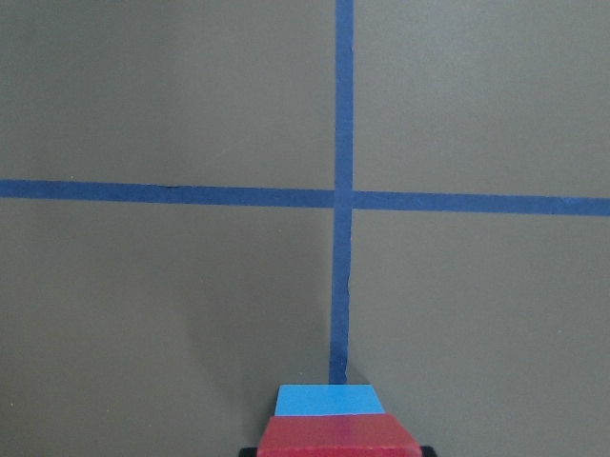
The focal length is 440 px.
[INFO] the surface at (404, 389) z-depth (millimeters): 240
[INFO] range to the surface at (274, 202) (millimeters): 241
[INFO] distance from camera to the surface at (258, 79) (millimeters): 243
